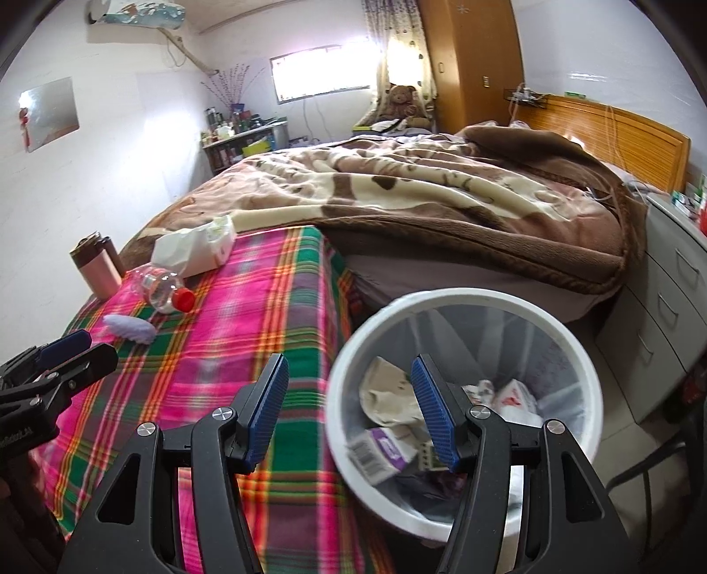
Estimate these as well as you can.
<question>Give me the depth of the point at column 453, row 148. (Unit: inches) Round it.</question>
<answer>37 inches</answer>
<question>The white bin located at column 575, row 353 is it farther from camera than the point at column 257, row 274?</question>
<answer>no</answer>
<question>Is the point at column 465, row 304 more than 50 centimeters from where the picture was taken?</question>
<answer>no</answer>
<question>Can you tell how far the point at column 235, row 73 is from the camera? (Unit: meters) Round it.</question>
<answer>1.83 meters</answer>
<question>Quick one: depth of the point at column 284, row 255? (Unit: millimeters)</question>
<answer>393 millimeters</answer>
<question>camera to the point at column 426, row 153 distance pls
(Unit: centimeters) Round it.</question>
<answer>85 centimeters</answer>
